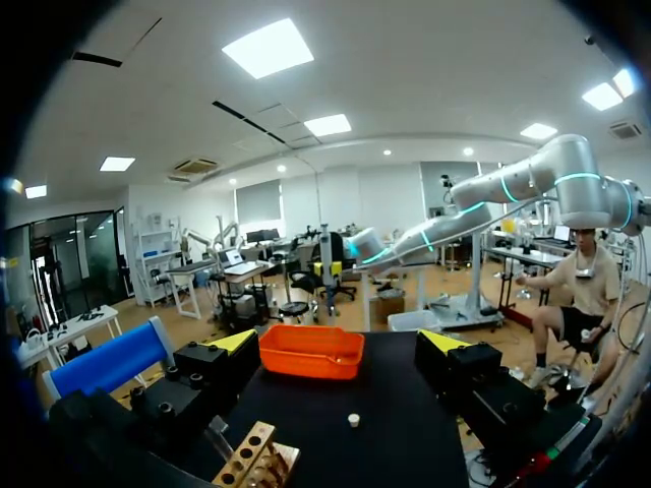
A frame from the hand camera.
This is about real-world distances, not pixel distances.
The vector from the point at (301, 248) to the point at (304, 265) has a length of 0.34 metres.
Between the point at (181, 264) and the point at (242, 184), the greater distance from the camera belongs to the point at (242, 184).
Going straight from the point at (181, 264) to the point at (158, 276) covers 0.96 metres.
